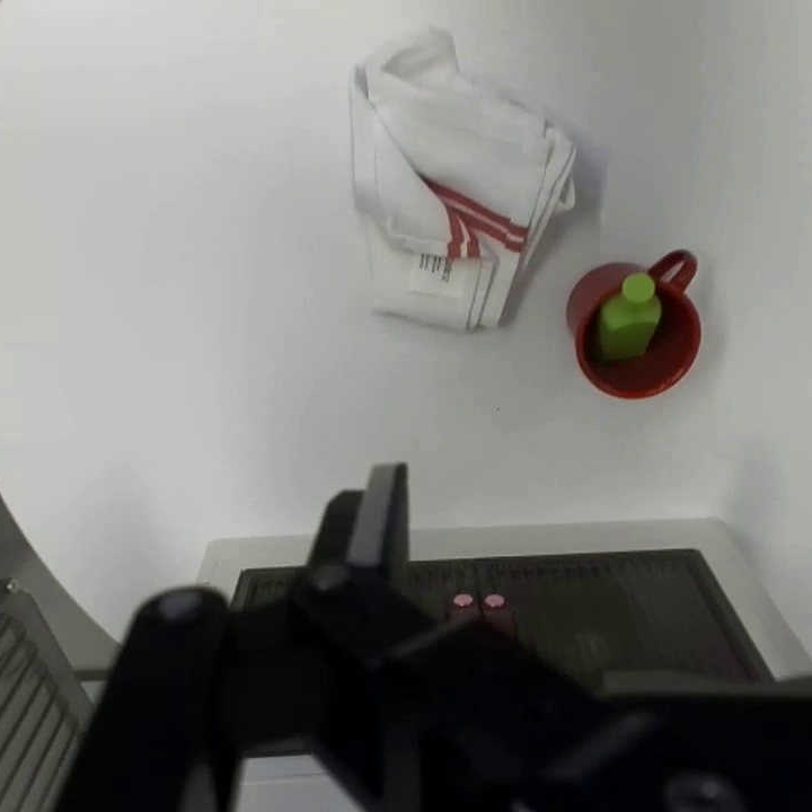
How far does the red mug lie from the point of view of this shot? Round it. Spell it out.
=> Sixty-two centimetres.
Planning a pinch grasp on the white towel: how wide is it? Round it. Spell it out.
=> Sixteen centimetres.
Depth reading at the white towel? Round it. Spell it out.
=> Sixty centimetres.
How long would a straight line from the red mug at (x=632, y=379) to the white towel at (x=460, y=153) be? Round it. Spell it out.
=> Twenty-one centimetres.
